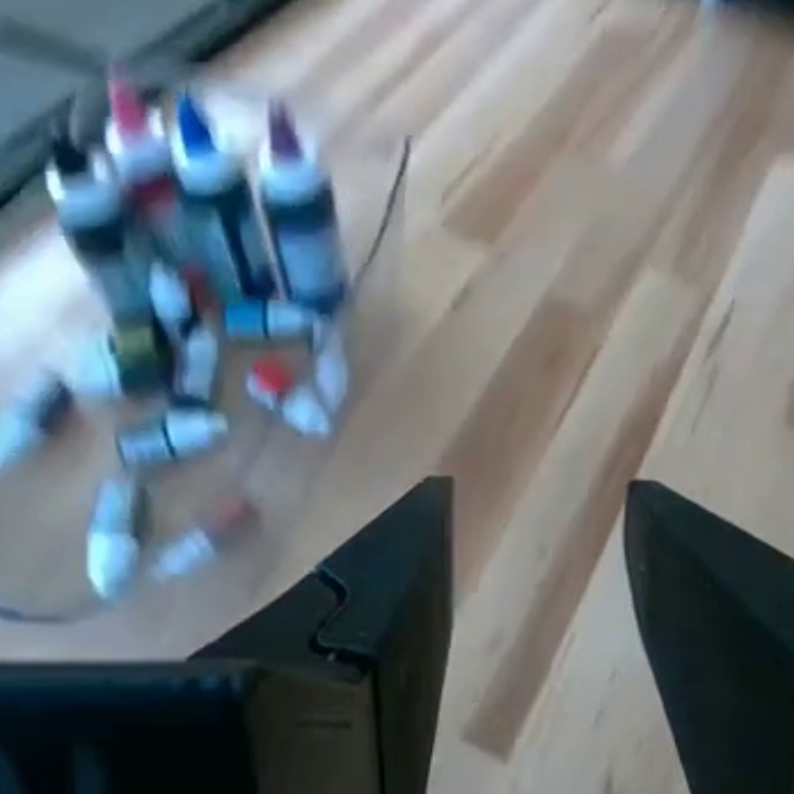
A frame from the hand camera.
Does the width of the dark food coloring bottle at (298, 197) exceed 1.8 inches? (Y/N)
N

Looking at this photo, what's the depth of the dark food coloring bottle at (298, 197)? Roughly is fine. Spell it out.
fourteen inches

